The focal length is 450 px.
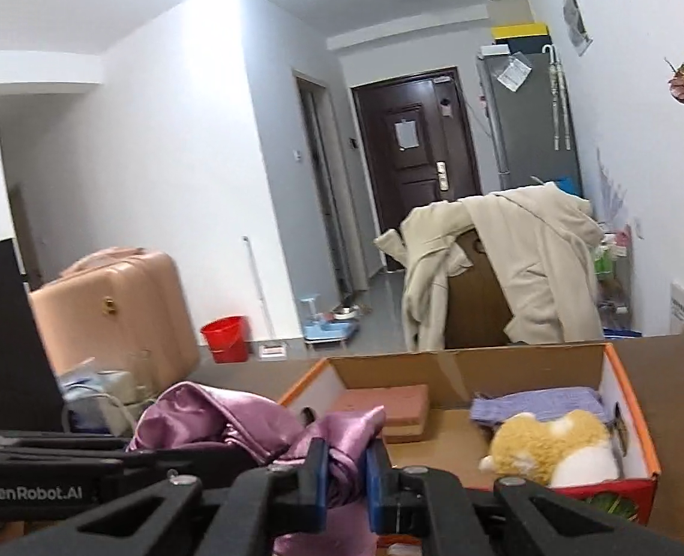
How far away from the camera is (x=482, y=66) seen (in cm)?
265.3

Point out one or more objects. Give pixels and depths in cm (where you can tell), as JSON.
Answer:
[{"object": "orange-and-white plush toy", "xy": [555, 445], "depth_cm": 29.2}, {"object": "cloth", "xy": [201, 415]}, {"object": "box", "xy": [639, 421], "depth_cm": 26.1}]

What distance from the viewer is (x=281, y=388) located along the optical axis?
0.639m

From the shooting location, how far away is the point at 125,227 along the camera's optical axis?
10.821 ft

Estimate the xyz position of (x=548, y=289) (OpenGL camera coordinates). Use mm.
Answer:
(501, -16, -1009)

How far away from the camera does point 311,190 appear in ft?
11.577

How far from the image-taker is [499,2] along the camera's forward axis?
3048mm

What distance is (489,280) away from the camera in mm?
1100

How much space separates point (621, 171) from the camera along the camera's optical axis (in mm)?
1687

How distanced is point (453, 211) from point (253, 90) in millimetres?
2169

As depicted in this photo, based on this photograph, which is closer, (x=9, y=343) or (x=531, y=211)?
(x=9, y=343)

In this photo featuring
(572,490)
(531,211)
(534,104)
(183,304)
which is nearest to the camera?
(572,490)

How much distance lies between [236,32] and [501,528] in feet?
10.451

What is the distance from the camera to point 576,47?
1.867m

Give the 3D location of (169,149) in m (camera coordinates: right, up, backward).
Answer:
(-1.242, 0.965, -2.998)

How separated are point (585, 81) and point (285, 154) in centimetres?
207.2

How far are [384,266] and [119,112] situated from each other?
10.621 feet

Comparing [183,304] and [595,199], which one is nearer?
[183,304]
